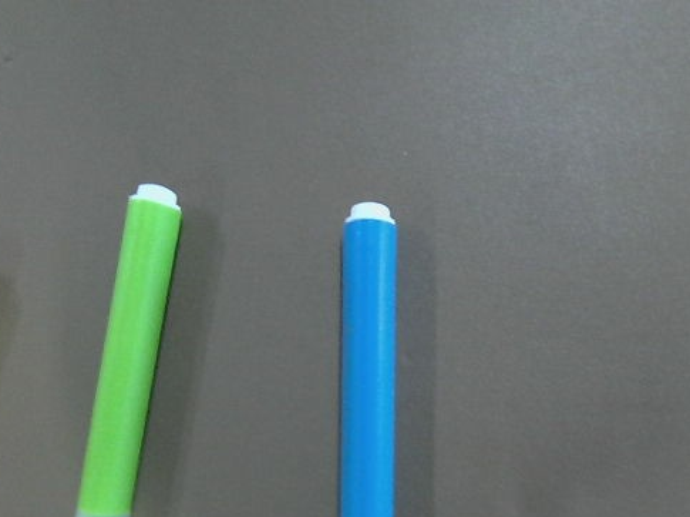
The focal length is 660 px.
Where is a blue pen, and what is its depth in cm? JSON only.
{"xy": [367, 285], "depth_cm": 19.2}
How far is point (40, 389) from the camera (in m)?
0.207
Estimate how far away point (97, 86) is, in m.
0.214
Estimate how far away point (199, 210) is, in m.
0.209
